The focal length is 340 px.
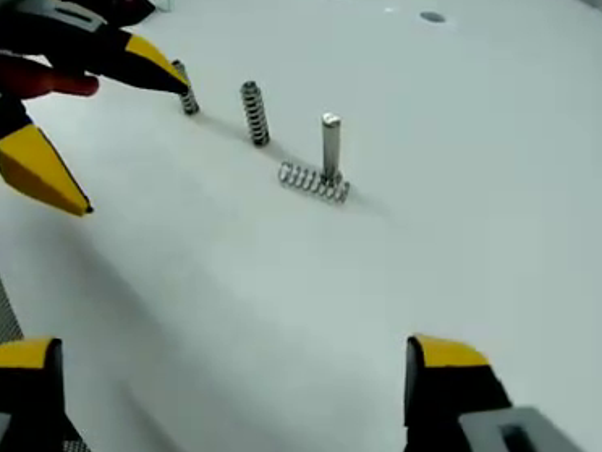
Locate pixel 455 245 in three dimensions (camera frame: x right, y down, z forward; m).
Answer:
(0.105, 0.016, 0.214)

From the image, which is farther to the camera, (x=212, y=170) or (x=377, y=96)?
(x=377, y=96)

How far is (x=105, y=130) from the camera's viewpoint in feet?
0.995

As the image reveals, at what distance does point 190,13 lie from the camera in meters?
0.460

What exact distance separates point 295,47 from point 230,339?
32.6 centimetres

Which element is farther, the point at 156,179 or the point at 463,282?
the point at 156,179

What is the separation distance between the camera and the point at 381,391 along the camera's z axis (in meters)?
0.170

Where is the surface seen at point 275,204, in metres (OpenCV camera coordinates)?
(-0.018, -0.015, 0.241)

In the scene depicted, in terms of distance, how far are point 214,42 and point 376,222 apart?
0.325 metres

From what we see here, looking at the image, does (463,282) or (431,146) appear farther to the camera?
(431,146)

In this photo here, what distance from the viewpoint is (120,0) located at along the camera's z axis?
448mm

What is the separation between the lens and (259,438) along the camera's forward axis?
6.22 inches

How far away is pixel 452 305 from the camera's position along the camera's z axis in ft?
0.634

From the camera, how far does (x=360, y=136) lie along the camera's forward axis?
273mm

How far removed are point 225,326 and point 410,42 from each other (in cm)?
36.8

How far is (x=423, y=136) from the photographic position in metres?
0.270

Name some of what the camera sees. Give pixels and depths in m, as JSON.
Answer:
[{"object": "bare pin", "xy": [329, 140], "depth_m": 0.212}, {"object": "loose spring", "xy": [313, 180], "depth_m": 0.250}, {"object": "desk", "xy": [491, 187], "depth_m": 0.238}]

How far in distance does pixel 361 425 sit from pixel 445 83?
31.2 centimetres
